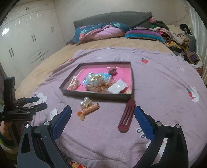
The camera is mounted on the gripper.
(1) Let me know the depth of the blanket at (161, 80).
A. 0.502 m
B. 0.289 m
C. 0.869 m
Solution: B. 0.289 m
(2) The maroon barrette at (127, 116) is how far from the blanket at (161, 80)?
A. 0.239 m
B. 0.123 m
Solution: A. 0.239 m
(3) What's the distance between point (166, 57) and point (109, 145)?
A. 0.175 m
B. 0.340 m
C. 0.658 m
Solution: C. 0.658 m
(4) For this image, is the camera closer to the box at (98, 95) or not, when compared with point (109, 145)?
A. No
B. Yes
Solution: A. No
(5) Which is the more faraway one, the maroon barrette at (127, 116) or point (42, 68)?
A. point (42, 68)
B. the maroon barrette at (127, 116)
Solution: A. point (42, 68)
